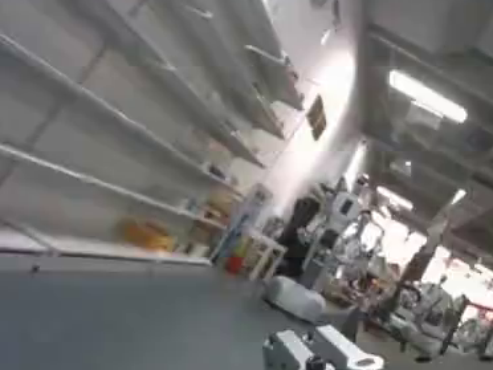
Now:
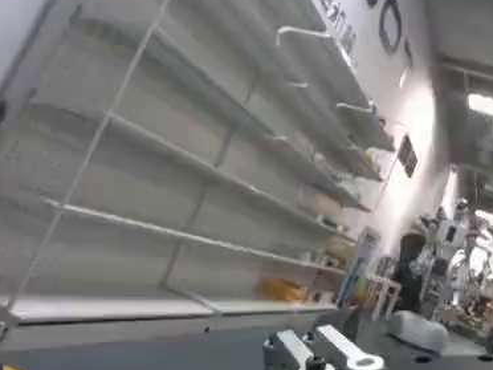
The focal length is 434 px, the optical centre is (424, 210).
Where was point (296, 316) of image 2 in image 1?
[157, 265]
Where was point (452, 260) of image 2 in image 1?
[344, 232]
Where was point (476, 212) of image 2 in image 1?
[378, 189]
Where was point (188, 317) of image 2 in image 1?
[10, 252]
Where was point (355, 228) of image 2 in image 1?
[245, 183]
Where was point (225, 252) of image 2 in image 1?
[78, 183]
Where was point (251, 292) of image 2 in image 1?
[104, 233]
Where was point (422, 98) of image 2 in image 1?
[342, 62]
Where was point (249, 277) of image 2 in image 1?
[105, 216]
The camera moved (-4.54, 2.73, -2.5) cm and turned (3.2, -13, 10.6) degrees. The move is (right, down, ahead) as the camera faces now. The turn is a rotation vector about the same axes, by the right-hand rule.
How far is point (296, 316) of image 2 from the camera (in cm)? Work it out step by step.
In image 1: (157, 265)
Lens distortion: small
Without the rotation = (157, 265) rotated by (-3.2, 13, -10.6) degrees = (290, 319)
Parallax in x = 290 - 296 = -6 px, too small to triangulate
Estimated depth ≈ 313.7 cm
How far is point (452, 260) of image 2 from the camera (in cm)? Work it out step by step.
In image 1: (344, 232)
Lens distortion: small
Without the rotation = (344, 232) rotated by (-3.2, 13, -10.6) degrees = (450, 261)
Parallax in x = 450 - 452 = -2 px, too small to triangulate
Estimated depth ≈ 461.9 cm
